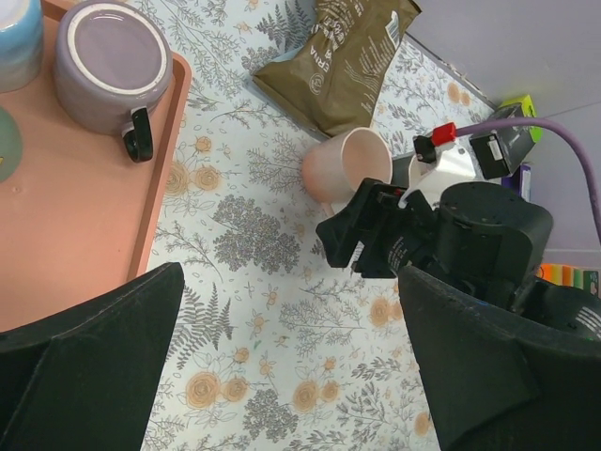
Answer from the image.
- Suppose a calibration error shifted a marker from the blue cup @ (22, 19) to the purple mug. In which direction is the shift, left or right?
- right
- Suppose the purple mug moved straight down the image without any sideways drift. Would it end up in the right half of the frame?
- no
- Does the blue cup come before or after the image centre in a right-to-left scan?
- after
